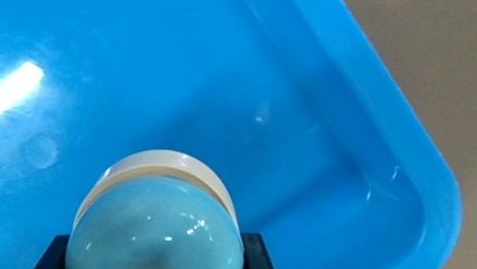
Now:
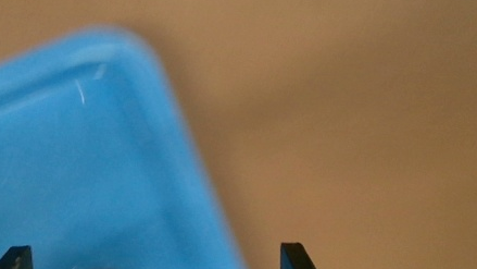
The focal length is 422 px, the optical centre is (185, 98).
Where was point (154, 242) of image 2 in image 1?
[225, 42]
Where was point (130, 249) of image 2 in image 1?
[192, 62]
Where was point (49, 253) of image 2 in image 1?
[76, 89]
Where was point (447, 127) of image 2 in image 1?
out of view
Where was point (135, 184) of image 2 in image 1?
out of view
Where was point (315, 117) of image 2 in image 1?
out of view
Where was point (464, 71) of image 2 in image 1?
out of view
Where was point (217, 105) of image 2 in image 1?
out of view
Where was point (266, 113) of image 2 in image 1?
out of view
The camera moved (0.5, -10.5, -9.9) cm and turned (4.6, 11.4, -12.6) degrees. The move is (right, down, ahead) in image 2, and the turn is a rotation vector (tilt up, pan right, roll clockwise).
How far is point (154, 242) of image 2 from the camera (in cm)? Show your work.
In image 1: (225, 42)
Lens distortion: small
With the camera's turn undone = (225, 42) rotated by (-4.6, -11.4, 12.6) degrees = (149, 77)
Disparity in y = 77 − 242 = -165 px
Pixels from centre = 77 − 98 = -21 px
Depth = (focal length × move down − pixels from centre × move ahead) ÷ disparity = (422 × (-10.5) − (-21) × (-9.9)) ÷ (-165) = (-4431 − 207.9) ÷ (-165) = -4638.9 ÷ (-165) = 28.1 cm
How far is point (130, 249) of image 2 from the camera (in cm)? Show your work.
In image 1: (192, 62)
Lens distortion: small
With the camera's turn undone = (192, 62) rotated by (-4.6, -11.4, 12.6) degrees = (112, 89)
Disparity in y = 89 − 249 = -160 px
Pixels from centre = 89 − 98 = -9 px
Depth = (focal length × move down − pixels from centre × move ahead) ÷ disparity = (422 × (-10.5) − (-9) × (-9.9)) ÷ (-160) = (-4431 − 89.1) ÷ (-160) = -4520.1 ÷ (-160) = 28.3 cm
